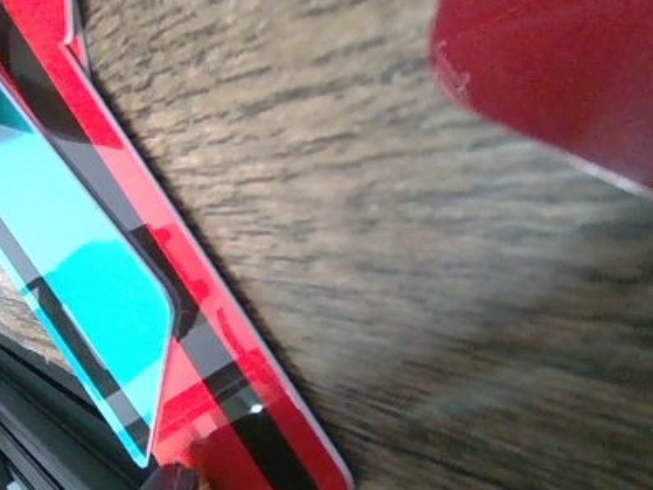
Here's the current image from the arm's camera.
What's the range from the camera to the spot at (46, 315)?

Somewhere near 11.7 centimeters.

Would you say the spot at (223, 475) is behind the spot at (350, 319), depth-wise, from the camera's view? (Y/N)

Y

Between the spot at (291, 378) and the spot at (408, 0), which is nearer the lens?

The spot at (408, 0), by the look of it.

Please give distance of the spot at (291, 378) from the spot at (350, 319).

Best guess: 1.4 centimeters.

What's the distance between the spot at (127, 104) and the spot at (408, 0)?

About 3.8 centimeters apart.

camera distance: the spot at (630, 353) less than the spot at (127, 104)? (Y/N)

Y

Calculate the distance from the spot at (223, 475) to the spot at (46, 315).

Approximately 5.4 centimeters.

